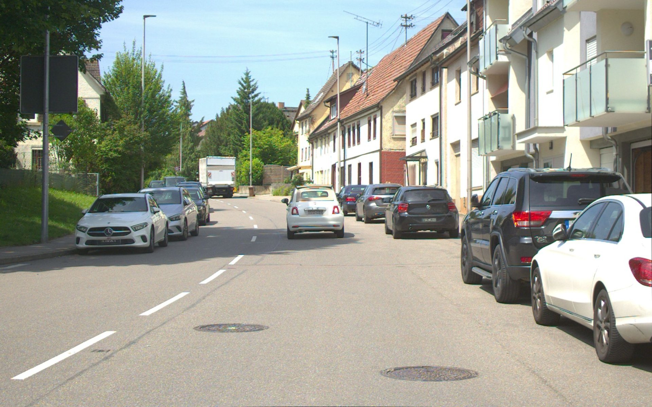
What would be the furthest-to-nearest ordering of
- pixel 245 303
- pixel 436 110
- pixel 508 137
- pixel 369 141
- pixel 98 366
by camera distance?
pixel 369 141 → pixel 436 110 → pixel 508 137 → pixel 245 303 → pixel 98 366

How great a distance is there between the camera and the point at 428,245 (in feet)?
96.3

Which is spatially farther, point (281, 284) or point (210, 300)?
point (281, 284)

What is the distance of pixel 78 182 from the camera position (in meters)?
48.9

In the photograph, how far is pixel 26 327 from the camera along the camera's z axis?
12673 mm

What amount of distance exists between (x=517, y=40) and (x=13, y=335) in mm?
25823

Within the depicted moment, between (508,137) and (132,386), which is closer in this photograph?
(132,386)

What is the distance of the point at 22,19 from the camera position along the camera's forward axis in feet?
85.8

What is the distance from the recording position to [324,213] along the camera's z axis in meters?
32.1

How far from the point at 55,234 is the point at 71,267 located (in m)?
7.21

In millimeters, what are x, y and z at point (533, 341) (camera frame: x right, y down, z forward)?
(2129, 1441, 11829)

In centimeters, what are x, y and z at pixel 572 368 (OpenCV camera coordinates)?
(215, 146, 1008)

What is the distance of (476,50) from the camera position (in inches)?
1751

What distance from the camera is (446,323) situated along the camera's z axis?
13379 mm

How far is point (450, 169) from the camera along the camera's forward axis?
168ft

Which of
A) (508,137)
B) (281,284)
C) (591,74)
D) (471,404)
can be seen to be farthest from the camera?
(508,137)

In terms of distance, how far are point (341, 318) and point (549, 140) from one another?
59.4 ft

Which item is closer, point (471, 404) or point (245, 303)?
point (471, 404)

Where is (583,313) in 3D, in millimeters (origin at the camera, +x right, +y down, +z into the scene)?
(2443, 1066, 10944)

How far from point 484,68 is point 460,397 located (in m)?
36.7

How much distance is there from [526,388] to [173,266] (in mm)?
14548

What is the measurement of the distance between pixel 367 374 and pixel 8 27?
20642mm

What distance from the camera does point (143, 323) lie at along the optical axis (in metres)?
13.2
